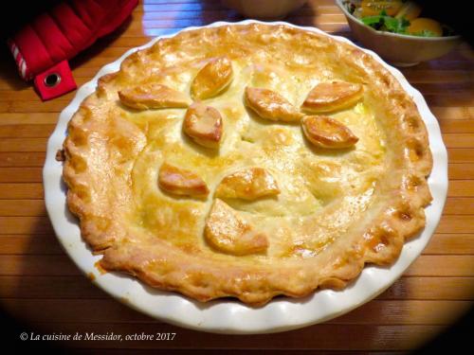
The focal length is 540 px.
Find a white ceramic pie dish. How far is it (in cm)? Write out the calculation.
Pixel: (236, 310)
Edge pixels: (60, 241), (424, 244)
Span in pixels = √((424 - 60)² + (244 - 241)²) = 364 px
Real span ≈ 22.9 cm
Depth = focal length · real span / span in pixels = 540 · 22.9 / 364 = 34.0 cm
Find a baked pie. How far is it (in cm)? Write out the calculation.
Pixel: (248, 163)
Edge pixels: (63, 168), (430, 160)
Span in pixels = √((430 - 63)² + (168 - 160)²) = 367 px
Real span ≈ 26.9 cm
Depth = focal length · real span / span in pixels = 540 · 26.9 / 367 = 39.6 cm
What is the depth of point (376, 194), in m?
0.385
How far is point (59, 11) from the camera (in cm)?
55.3
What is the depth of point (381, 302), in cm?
40.0
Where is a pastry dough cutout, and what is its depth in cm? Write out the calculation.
Pixel: (153, 97)
Edge pixels: (118, 96), (190, 100)
Span in pixels = √((190 - 118)² + (100 - 96)²) = 72 px
Real span ≈ 5.6 cm
Depth = focal length · real span / span in pixels = 540 · 5.6 / 72 = 42.0 cm
